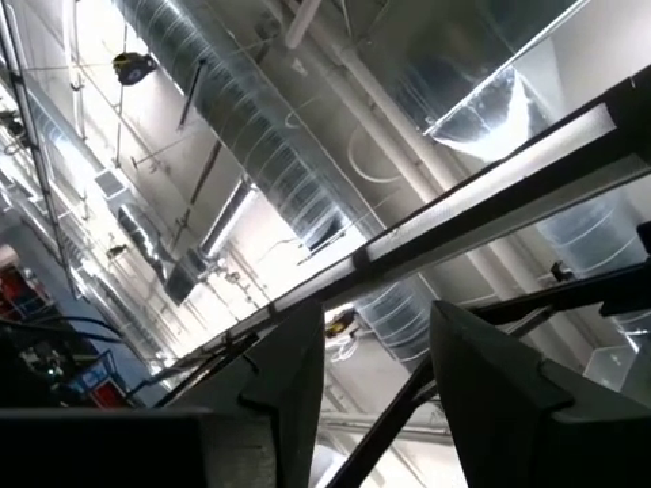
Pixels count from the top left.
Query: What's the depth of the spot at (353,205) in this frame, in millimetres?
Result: The depth is 2616 millimetres.
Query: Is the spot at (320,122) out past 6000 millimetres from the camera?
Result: No.
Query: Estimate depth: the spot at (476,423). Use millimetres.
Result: About 78 millimetres.
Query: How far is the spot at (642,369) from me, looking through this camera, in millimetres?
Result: Close to 1683 millimetres.
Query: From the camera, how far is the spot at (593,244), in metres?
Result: I'd estimate 1.497 metres.
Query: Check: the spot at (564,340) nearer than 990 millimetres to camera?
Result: No.
